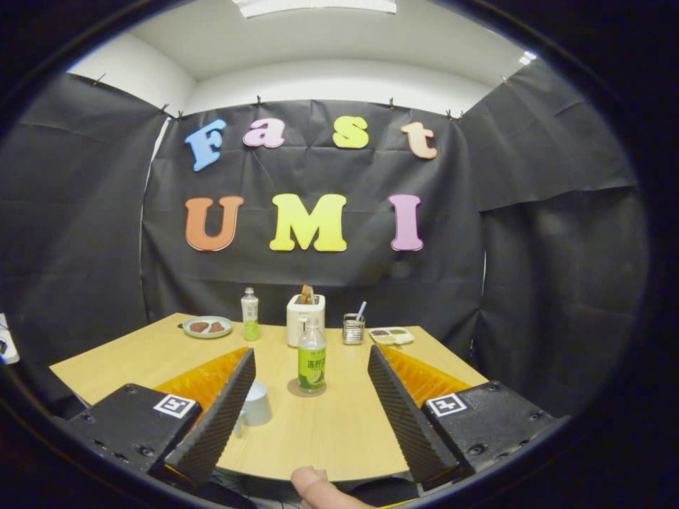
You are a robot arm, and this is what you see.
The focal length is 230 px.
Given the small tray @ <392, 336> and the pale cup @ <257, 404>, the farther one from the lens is the small tray.
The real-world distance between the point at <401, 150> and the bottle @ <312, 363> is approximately 117.8 centimetres.
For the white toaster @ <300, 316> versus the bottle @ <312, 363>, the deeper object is the white toaster.
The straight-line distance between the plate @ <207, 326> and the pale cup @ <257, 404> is 59.7 centimetres.
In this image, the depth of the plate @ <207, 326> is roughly 75.3 centimetres.
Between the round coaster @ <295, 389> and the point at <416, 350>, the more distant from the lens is the point at <416, 350>.
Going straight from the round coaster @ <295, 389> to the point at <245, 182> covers 104.0 centimetres.
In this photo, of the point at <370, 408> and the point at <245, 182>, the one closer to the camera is the point at <370, 408>.
